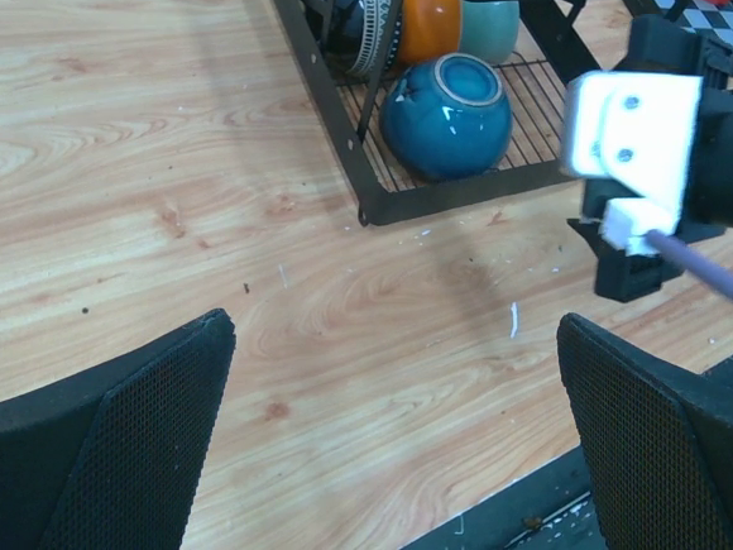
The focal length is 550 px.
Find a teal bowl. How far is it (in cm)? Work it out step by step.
Pixel: (444, 113)
Opposite edges: (385, 140), (507, 99)
Size in pixels = sqrt((507 - 385)^2 + (140 - 99)^2) = 129 px
Actual size: about 10.9 cm
Depth = focal length * actual size / size in pixels = 550 * 10.9 / 129 = 46.5 cm
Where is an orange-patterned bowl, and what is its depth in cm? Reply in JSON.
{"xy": [432, 3], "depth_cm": 47.8}
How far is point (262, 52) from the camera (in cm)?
53.7
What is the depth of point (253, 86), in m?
0.51
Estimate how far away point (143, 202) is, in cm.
42.9
